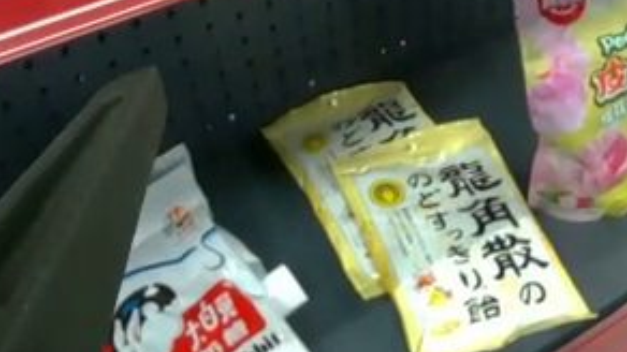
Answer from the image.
### Is distance camera to the sweet bags @ (464, 254) smaller than 72 cm? Reply YES or NO.
YES

### How far is pixel (565, 209) from where the picture was taken?
about 53.6 cm

### the camera and pixel (531, 93) more than 20 cm apart? Reply YES or NO.
YES

